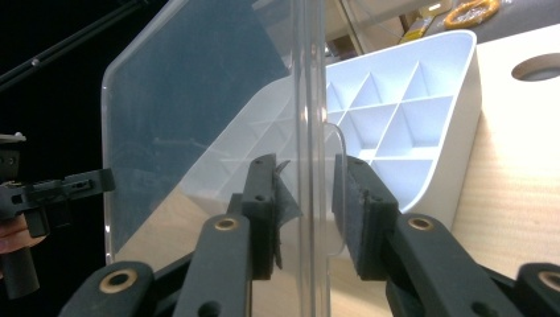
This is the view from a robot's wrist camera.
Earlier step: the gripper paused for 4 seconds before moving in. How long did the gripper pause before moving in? 4 seconds
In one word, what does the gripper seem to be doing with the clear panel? Grasping
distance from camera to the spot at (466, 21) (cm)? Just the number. 162.7
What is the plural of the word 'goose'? Geese
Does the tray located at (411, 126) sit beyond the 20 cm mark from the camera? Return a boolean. true
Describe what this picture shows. A robot gripper with dark jaws is at a clear plastic panel, with a white divided container on a light wooden surface behind it.
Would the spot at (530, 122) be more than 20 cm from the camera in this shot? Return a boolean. true
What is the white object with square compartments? A divided tray
